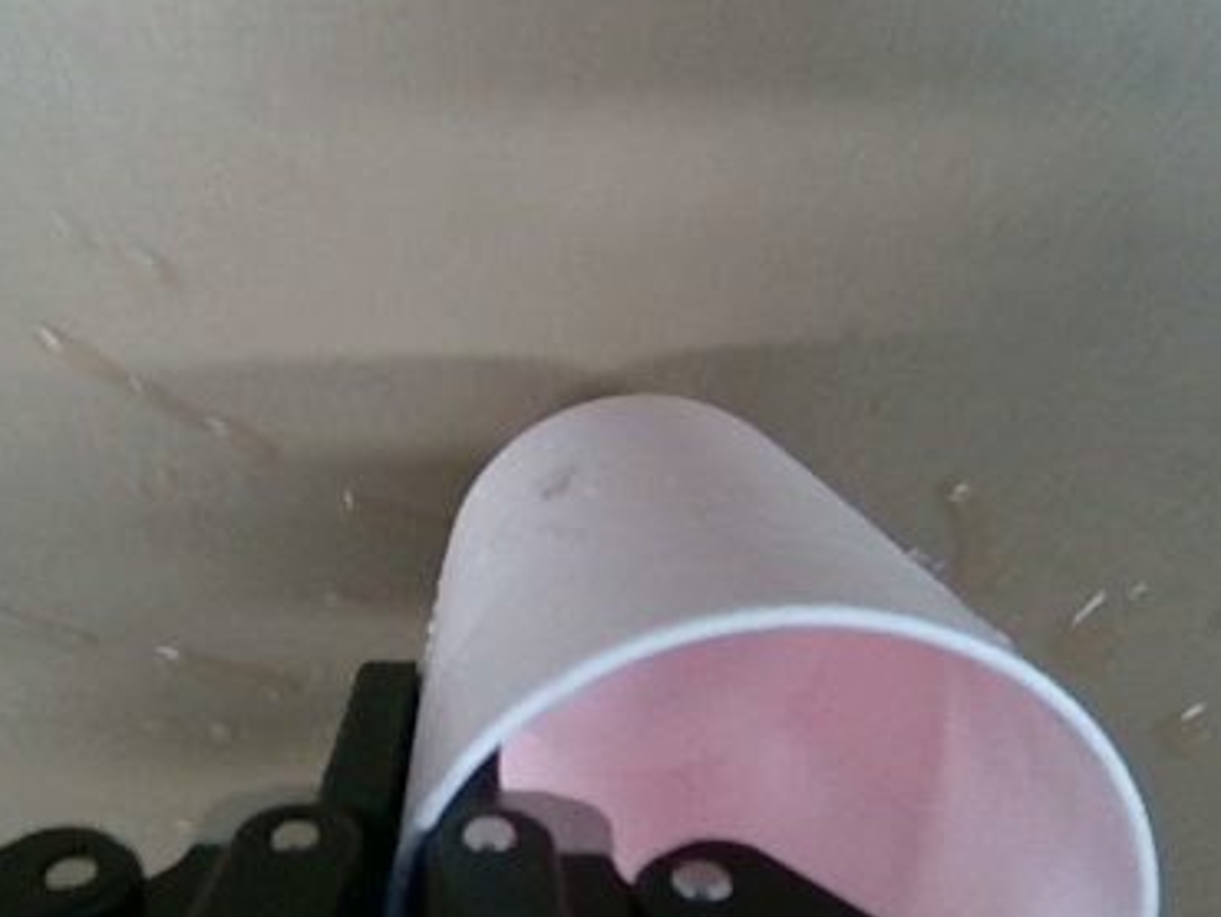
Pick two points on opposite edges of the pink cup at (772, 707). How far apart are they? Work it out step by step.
True span ≈ 7.4 cm
Edges: (428, 656), (1120, 759)
Span in the image = √((1120 - 428)² + (759 - 656)²) = 700 px
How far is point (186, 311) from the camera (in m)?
0.214
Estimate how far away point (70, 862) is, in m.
0.110
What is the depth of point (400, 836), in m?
0.129
